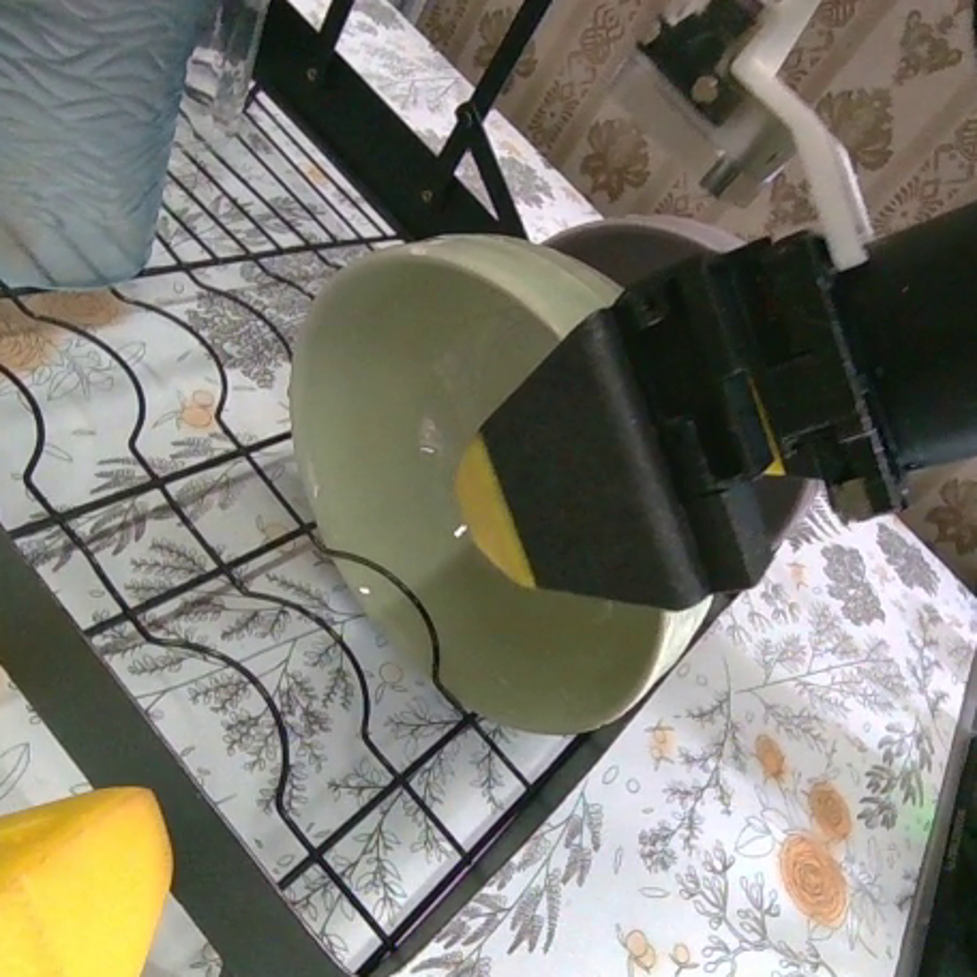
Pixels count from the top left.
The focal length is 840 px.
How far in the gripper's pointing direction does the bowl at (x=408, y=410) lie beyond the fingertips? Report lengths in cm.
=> 20.5 cm
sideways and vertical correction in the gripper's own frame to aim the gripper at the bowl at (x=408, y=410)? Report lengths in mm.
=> 56 mm left / 21 mm down
